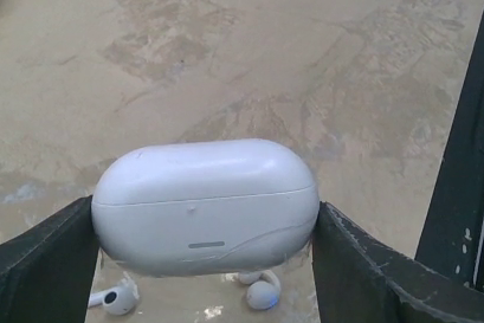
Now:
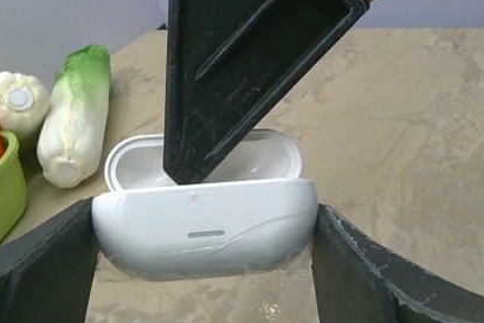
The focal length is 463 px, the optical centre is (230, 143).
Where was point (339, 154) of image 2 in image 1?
[272, 46]
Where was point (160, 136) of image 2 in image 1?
moved
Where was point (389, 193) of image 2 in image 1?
[321, 94]
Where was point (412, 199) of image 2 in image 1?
[343, 104]
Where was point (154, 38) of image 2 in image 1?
out of view
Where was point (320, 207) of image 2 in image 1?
on the gripper
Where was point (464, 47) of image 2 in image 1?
out of view
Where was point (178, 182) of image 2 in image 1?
moved
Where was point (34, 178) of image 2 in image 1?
out of view
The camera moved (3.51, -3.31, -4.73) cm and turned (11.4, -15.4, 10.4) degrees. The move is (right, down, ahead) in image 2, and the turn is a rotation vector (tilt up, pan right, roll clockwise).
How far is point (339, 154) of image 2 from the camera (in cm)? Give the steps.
Same point in image 1: (272, 46)
Lens distortion: small
Without the rotation = (272, 46) rotated by (-11.4, 15.4, -10.4) degrees = (390, 119)
Parallax in x = 390 - 339 = 51 px
Pixels from centre = 390 - 230 = 160 px
Depth = (focal length * move right - pixels from centre * move ahead) / parallax = (463 * 3.51 - 160 * (-4.73)) / 51 = (1625.13 - (-756.8)) / 51 = 2381.93 / 51 = 46.7 cm
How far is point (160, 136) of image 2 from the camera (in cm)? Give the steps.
Same point in image 1: it moved, so can't triangulate
Estimated depth ~ 15.5 cm
